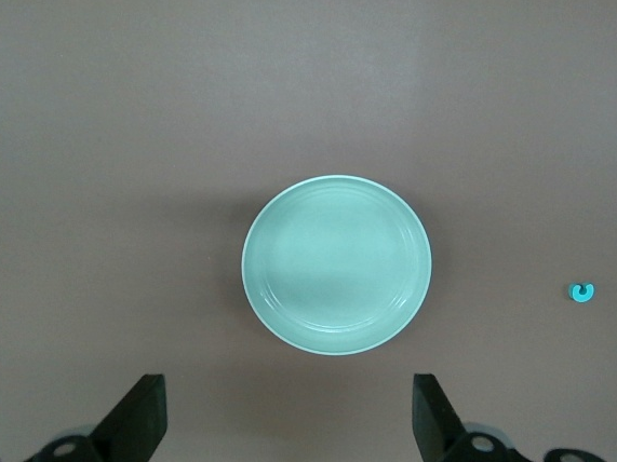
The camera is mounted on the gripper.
how about the green plate at (335, 267), is it farther than 90 cm from the camera
no
what depth is the spot at (162, 214) at
Answer in a sentence.
It's 45.1 cm away.
Could you check which is nearer to the camera, the spot at (329, 404) or the spot at (500, 139)? Answer in a sentence.
The spot at (500, 139) is closer.
what depth is the spot at (487, 250) at
Answer in a sentence.
The depth is 45.9 cm.
What's farther from the viewpoint: the spot at (314, 391) or the spot at (106, 100)? Answer in a sentence.
The spot at (314, 391) is deeper.
Depth of the spot at (195, 310) from the viewer? Answer in a sentence.
Its depth is about 47.6 cm.
how far is the spot at (487, 250) from the green plate at (335, 267) in real life
Tell me briefly.
~17.0 cm
If you measured straight from the spot at (500, 139) to the spot at (106, 100) with a ruler, what would you get? Answer in a sentence.
I get 40.7 cm.
